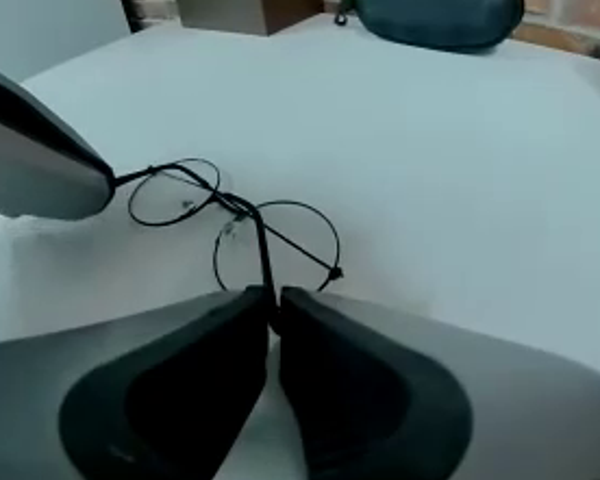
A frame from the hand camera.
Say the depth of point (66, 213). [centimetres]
12.9
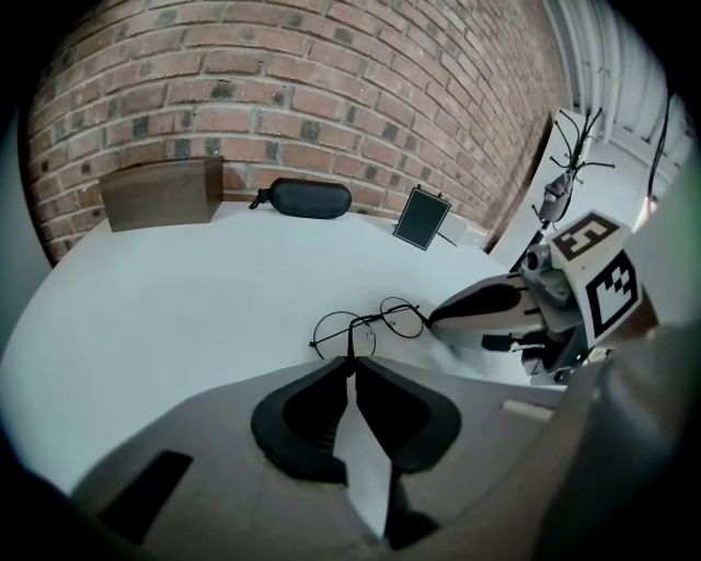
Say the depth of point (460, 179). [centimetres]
52.2
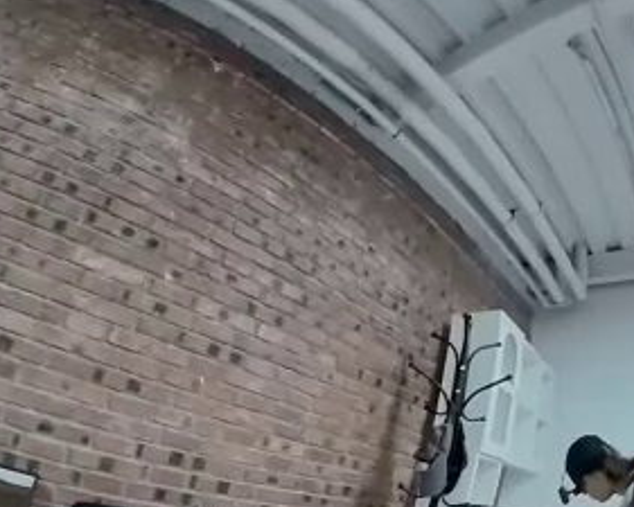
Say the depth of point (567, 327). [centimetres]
233.6
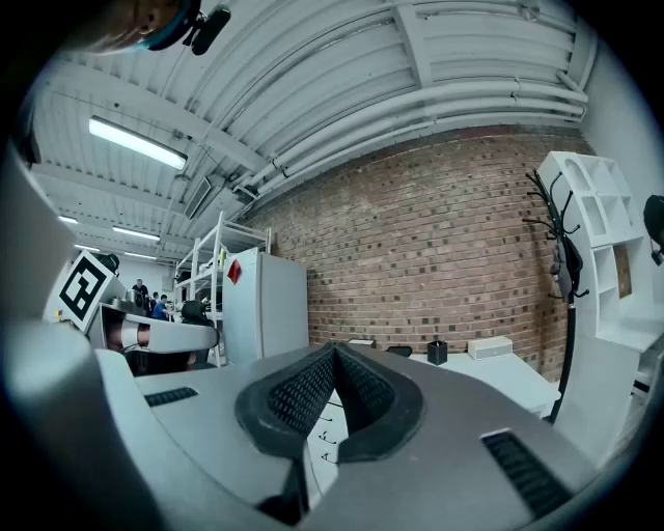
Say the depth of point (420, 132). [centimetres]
108.5
